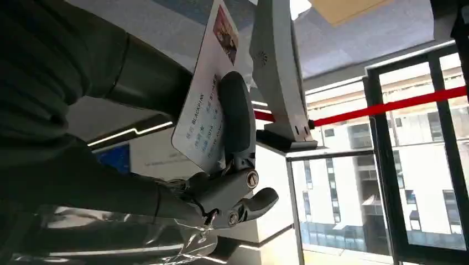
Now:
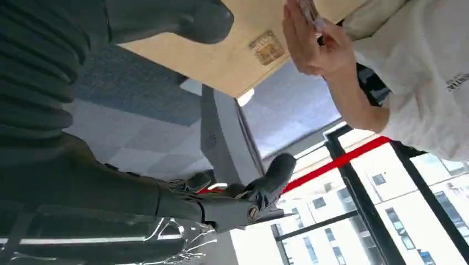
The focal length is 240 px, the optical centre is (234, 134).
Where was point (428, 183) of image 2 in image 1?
[456, 137]
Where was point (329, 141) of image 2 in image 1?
[369, 76]
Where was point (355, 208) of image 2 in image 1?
[372, 148]
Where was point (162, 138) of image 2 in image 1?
[199, 44]
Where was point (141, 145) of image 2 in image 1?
[177, 48]
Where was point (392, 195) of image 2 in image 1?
[411, 141]
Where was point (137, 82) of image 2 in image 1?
out of view
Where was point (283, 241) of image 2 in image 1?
[293, 162]
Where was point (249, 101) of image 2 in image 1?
[302, 16]
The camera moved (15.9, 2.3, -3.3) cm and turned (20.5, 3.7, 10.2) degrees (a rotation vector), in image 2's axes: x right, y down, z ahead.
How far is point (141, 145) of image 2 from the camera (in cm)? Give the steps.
In image 1: (177, 48)
Lens distortion: small
With the camera's turn undone = (177, 48) rotated by (-20.5, -3.7, -10.2) degrees = (157, 148)
Disparity in x = 157 - 141 = 16 px
Pixels from centre = 157 - 234 = -77 px
Depth = (focal length * move right - pixels from centre * move ahead) / disparity = (240 * 15.9 - (-77) * (-3.3)) / 16 = (3816 - 254.1) / 16 = 3561.9 / 16 = 222.6 cm
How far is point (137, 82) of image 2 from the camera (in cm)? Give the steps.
In image 1: out of view, so can't triangulate
Depth: about 150.8 cm
